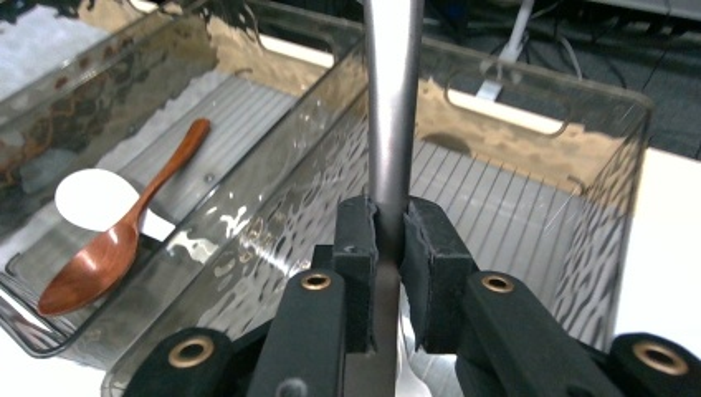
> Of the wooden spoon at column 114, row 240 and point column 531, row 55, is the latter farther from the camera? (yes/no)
Yes.
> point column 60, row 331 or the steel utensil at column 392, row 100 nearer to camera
The steel utensil at column 392, row 100.
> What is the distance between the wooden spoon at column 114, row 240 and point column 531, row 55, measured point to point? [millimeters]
1637 millimeters.
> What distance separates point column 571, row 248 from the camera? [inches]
9.0 inches.
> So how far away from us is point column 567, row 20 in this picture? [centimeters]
157.8 centimeters.
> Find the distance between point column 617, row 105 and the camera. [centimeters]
21.1 centimeters.
